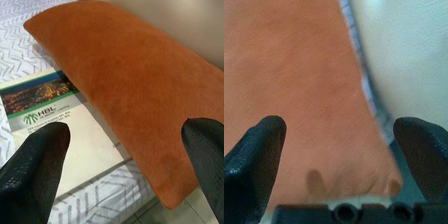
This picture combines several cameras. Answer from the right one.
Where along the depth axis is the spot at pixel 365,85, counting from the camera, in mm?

I'd estimate 239 millimetres.

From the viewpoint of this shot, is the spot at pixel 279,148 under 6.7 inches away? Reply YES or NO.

YES.

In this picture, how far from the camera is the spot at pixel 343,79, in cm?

Maybe 22.6 centimetres.

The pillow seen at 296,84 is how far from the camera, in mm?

Depth: 212 millimetres.

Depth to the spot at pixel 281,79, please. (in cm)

Approximately 21.1 centimetres.

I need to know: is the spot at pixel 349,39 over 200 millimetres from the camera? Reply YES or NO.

YES.

